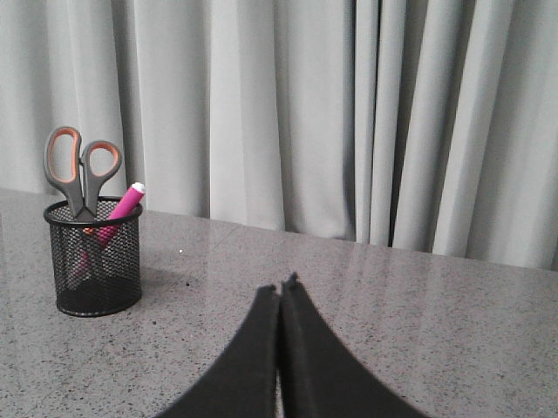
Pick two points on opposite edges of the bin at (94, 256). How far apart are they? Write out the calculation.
Physical span: about 9.6 cm
Opposite edges: (93, 221), (103, 315)
Span in pixels = sqrt((103 - 93)^2 + (315 - 221)^2) = 95 px
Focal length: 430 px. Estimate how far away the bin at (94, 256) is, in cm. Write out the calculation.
Distance from the camera = focal length * physical span / span in pixels = 430 * 9.6 / 95 = 43.5 cm
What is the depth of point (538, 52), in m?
0.56
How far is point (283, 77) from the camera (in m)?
0.66
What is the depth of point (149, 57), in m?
0.66
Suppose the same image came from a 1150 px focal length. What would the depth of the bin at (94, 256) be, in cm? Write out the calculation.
Distance from the camera = focal length * physical span / span in pixels = 1150 * 9.6 / 95 = 116.2 cm
